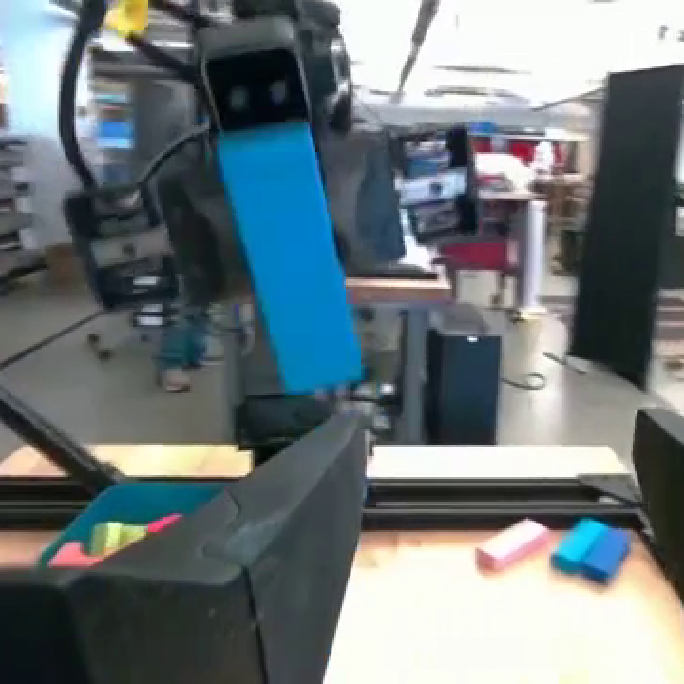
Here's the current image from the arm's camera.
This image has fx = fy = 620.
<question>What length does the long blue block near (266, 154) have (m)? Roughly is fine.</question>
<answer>approx. 0.09 m</answer>
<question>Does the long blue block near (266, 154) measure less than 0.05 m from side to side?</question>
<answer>yes</answer>
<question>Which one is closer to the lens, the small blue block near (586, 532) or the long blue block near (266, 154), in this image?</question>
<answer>the long blue block</answer>
